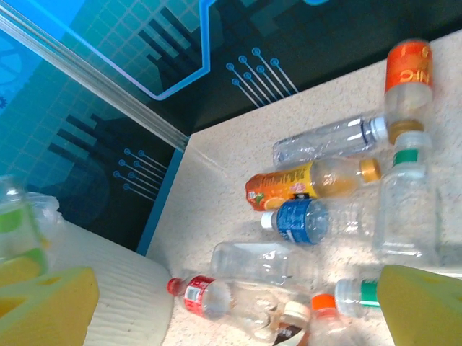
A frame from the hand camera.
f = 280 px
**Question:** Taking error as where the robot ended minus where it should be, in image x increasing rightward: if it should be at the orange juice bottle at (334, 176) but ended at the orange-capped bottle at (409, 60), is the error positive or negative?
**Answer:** Positive

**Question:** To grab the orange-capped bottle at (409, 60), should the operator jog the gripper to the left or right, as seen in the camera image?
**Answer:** Right

